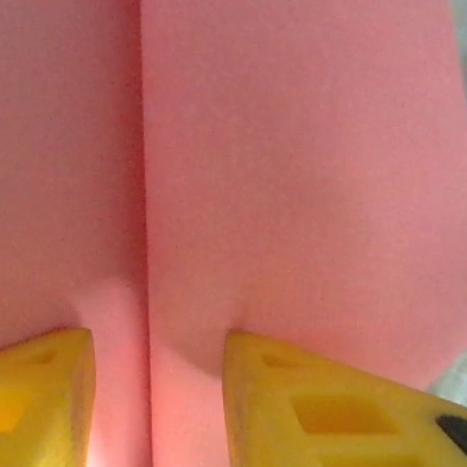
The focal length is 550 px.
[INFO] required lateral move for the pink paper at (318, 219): Right.
